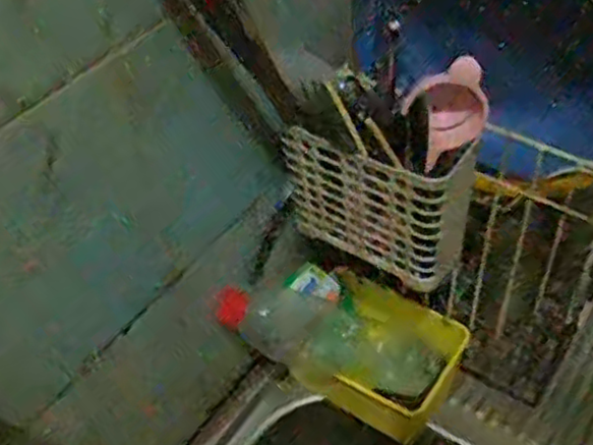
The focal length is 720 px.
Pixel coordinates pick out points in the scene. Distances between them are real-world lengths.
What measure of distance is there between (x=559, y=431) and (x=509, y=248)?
0.194 metres

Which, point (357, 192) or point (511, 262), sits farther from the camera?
point (511, 262)

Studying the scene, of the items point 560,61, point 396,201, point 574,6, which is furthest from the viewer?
point 396,201

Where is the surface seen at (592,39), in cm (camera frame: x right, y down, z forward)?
(18.3, -11.3, 42.9)

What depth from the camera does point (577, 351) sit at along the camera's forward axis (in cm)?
63.7

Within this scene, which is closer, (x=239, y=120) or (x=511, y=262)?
(x=239, y=120)

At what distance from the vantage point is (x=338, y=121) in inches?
19.27

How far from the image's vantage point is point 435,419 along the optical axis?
2.273 feet

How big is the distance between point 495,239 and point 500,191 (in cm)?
5.7

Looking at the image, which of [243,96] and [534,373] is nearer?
[243,96]

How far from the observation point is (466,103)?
489 mm

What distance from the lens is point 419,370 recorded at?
0.711 metres

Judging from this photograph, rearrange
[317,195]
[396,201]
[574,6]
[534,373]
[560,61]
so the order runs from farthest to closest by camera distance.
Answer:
[534,373] → [317,195] → [396,201] → [560,61] → [574,6]

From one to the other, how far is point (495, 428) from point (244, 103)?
39.7 cm

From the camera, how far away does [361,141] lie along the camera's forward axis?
19.25 inches

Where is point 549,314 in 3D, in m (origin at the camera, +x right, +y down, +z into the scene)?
(0.225, 0.082, 0.628)

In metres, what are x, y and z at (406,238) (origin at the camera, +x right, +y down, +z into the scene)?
(0.083, 0.012, 0.536)

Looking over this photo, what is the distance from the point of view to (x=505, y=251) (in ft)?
2.019

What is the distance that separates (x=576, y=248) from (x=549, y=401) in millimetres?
173

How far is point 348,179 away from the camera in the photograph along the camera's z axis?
527 mm

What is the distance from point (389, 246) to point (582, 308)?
19.1cm

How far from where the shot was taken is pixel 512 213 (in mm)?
585

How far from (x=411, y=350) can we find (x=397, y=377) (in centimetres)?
3.1
